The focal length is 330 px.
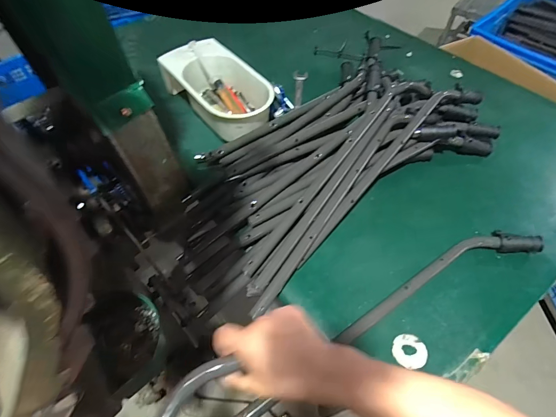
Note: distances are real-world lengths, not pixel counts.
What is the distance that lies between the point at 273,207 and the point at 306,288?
14.8cm

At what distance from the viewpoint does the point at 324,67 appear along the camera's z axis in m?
0.916

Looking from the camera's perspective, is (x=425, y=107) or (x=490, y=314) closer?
(x=490, y=314)

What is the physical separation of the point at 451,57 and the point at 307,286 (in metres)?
0.772

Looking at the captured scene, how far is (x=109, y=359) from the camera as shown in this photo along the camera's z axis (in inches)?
20.77

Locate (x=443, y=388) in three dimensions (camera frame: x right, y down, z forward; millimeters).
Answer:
(150, 163, 301)

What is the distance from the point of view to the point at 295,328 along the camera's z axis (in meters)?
0.338

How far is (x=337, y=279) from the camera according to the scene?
53.2 centimetres

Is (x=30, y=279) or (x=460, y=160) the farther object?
(x=460, y=160)

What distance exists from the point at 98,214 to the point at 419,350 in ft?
2.096

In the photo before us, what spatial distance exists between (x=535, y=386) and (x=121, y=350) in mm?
1554

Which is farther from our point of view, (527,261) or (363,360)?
(527,261)

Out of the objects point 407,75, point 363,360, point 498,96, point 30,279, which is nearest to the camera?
point 30,279

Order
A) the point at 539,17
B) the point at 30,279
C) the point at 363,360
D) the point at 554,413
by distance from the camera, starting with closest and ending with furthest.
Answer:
the point at 30,279 < the point at 363,360 < the point at 554,413 < the point at 539,17

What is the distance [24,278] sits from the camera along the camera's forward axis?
0.399 ft

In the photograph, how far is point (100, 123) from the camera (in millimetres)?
459

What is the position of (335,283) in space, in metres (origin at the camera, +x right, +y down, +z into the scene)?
(0.091, 0.120, 0.527)

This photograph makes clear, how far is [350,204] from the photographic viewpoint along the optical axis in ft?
1.859

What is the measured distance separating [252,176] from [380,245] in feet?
0.864

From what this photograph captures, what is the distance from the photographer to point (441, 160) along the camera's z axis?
68.7cm

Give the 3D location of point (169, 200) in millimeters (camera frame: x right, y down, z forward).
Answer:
(-198, -14, 602)

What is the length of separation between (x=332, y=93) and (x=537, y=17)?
186.9cm

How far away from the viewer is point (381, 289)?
0.515 metres
